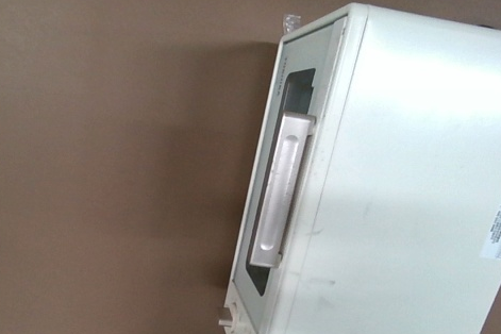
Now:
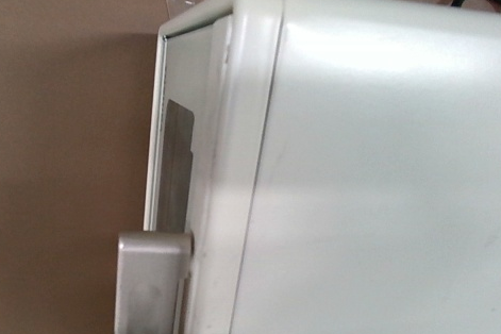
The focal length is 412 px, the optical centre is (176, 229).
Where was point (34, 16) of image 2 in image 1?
[206, 29]
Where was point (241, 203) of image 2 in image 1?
[344, 92]
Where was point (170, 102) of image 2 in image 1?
[290, 74]
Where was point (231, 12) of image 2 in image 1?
[346, 15]
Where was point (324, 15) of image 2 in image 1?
[383, 17]
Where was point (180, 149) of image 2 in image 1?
[301, 91]
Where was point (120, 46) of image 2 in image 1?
[252, 49]
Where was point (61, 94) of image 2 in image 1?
[213, 75]
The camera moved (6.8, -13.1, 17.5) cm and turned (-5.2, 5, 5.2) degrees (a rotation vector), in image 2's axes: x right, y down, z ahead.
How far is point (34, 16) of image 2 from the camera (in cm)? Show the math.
In image 1: (206, 29)
Lens distortion: small
Corrected for the turn = (206, 29) rotated by (5.2, -5, -5.2) degrees = (150, -20)
Parallax in x = 150 − 34 = 116 px
Pixels from centre = 150 − 176 = -26 px
Depth = (focal length × move right − pixels from centre × move ahead) ÷ parallax = (412 × 6.8 − (-26) × 17.5) ÷ 116 = (2801.6 − (-455)) ÷ 116 = 3256.6 ÷ 116 = 28.1 cm
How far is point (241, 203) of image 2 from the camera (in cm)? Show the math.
In image 1: (344, 92)
Lens distortion: small
Corrected for the turn = (344, 92) rotated by (5.2, -5, -5.2) degrees = (294, 41)
Parallax in y = 41 − 203 = -162 px
Pixels from centre = 41 − 229 = -188 px
Depth = (focal length × move down − pixels from centre × move ahead) ÷ parallax = (412 × (-13.1) − (-188) × 17.5) ÷ (-162) = (-5397.2 − (-3290)) ÷ (-162) = -2107.2 ÷ (-162) = 13.0 cm
